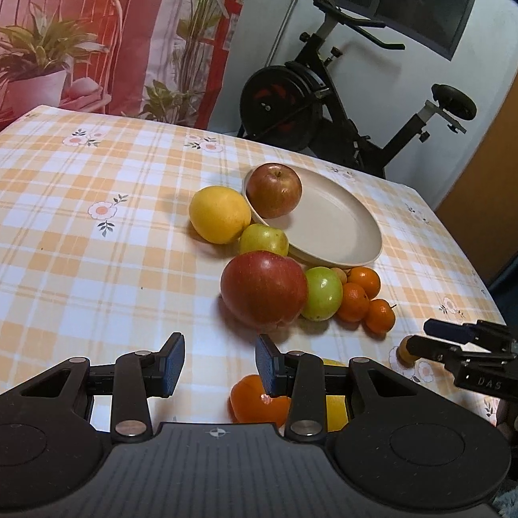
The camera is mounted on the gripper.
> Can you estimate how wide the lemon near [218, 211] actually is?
5.5 centimeters
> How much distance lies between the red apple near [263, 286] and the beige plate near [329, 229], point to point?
20.3 centimeters
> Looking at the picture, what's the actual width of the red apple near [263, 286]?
6.7 centimeters
